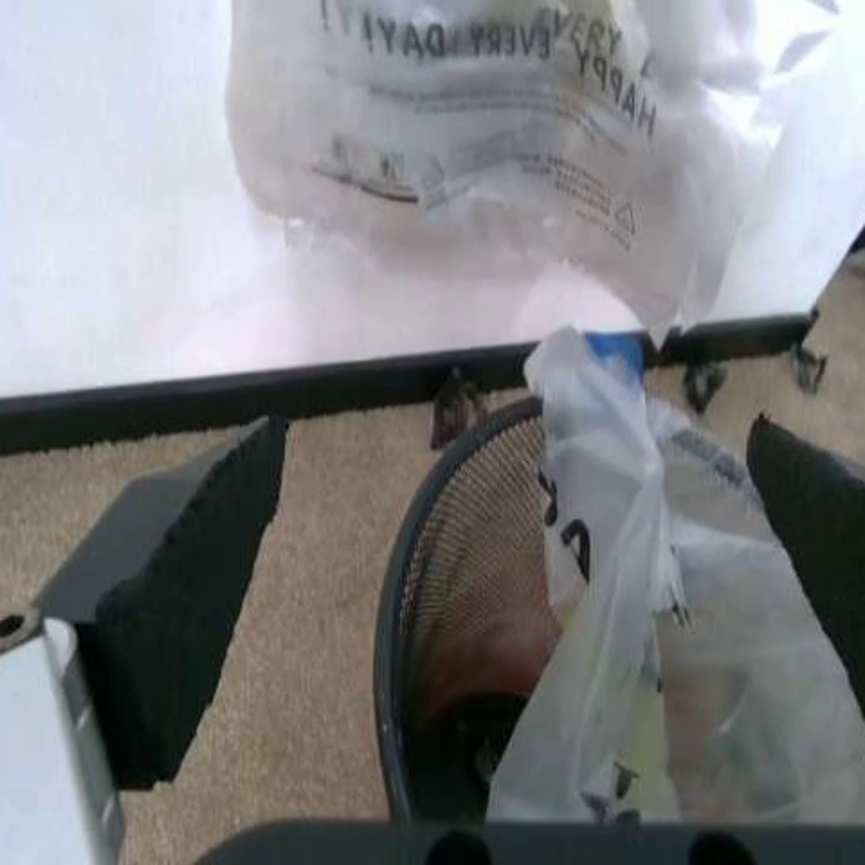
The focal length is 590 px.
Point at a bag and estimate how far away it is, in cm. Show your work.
Position in the image: (591, 134)
Edge pixels: (238, 170), (763, 170)
Apparent size = 763 - 238 = 525 px
Actual size: about 31.8 cm
Depth = focal length * actual size / apparent size = 590 * 31.8 / 525 = 35.7 cm
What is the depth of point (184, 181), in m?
0.404
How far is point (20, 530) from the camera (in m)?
0.470
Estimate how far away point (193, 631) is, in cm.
8.9
